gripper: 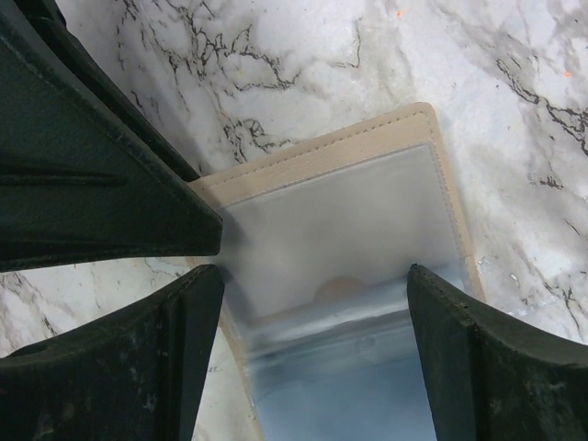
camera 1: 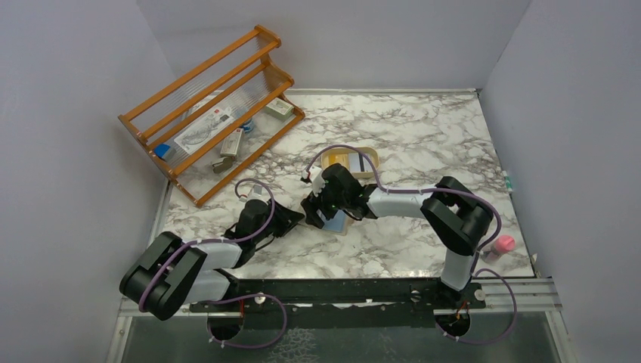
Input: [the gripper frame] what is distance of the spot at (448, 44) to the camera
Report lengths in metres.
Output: 0.142 m
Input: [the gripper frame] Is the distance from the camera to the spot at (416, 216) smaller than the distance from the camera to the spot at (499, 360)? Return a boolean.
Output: False
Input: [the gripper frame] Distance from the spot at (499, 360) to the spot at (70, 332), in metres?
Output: 0.086 m
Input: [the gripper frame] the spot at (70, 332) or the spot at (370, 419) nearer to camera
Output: The spot at (70, 332)
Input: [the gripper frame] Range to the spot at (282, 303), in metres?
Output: 0.163 m
